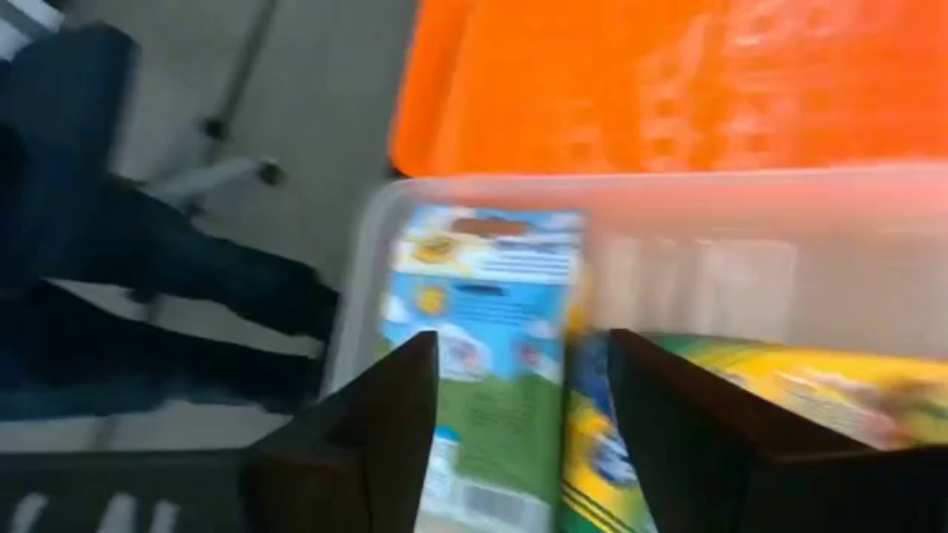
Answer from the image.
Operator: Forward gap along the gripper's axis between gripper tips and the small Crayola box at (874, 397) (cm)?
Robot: 1.3cm
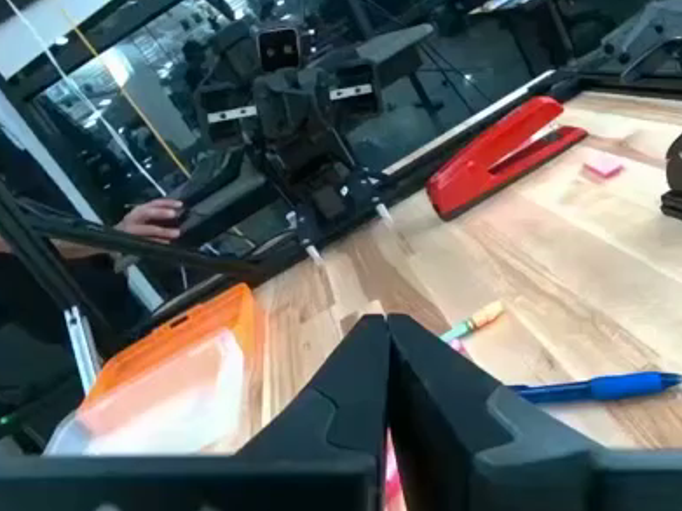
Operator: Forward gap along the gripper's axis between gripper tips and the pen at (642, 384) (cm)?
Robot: 15.0cm
